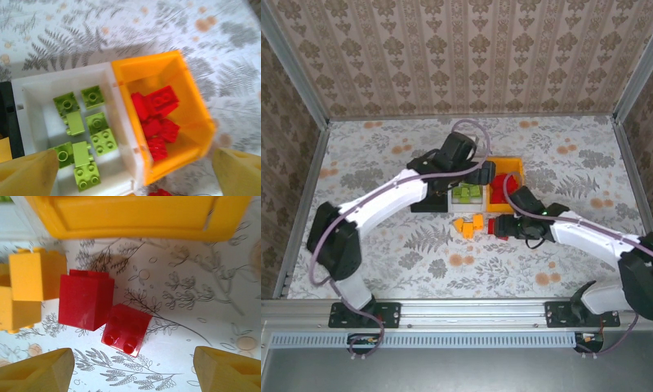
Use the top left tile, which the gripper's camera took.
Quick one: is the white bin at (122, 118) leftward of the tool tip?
yes

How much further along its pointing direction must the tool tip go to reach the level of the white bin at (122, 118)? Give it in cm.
10.2

